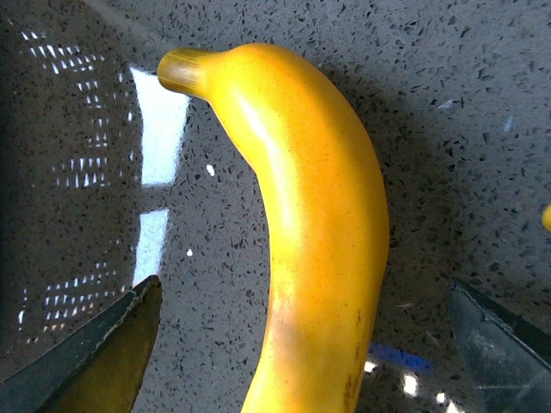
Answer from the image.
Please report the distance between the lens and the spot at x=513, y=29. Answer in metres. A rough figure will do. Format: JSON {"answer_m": 0.11}
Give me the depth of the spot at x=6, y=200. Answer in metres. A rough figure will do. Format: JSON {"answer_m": 0.19}
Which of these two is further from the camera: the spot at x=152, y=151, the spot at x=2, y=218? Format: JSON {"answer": "spot at x=2, y=218"}
